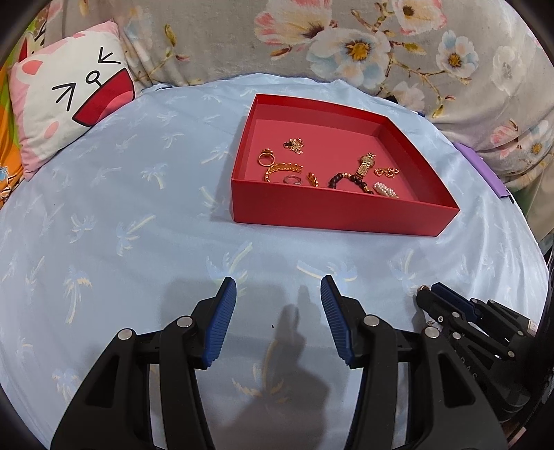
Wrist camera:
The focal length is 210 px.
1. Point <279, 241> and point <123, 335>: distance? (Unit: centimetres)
My estimate is 14.1 cm.
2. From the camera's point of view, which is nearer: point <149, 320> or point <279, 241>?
Point <149, 320> is nearer.
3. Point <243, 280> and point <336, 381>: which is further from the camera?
That's point <243, 280>.
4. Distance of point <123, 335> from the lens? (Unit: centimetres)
6.1 cm from the camera.
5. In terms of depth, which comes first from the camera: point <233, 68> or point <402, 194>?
Point <402, 194> is nearer.
